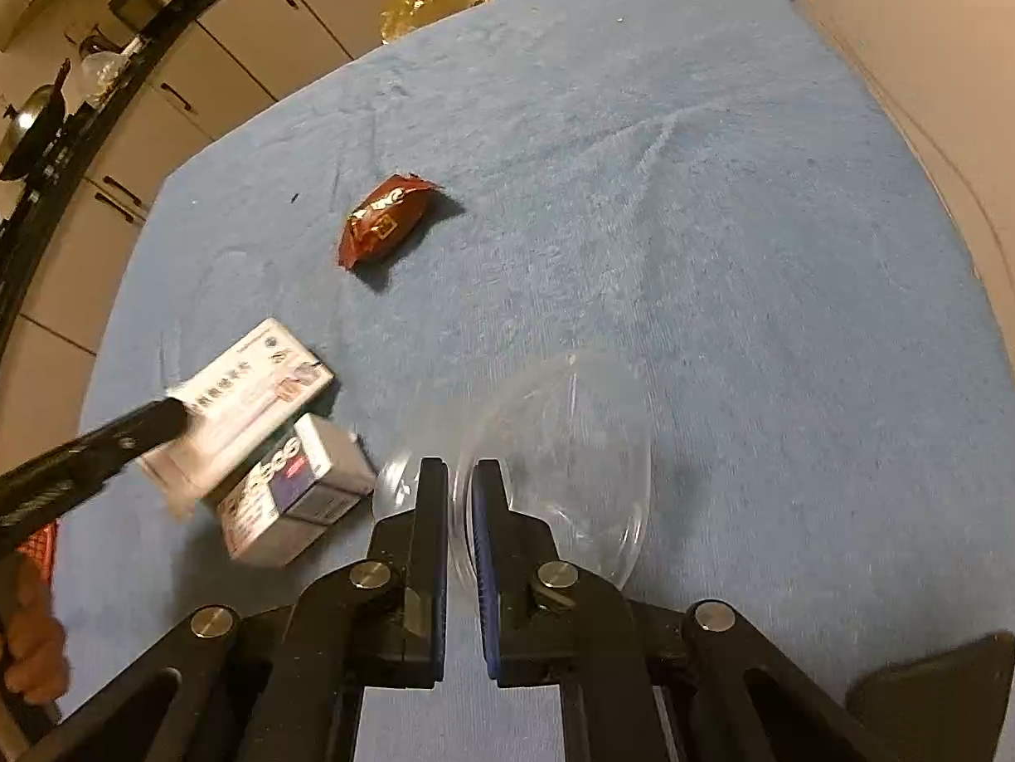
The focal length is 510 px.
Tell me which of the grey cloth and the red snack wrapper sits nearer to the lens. The grey cloth
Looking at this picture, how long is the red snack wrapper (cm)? 7.3 centimeters
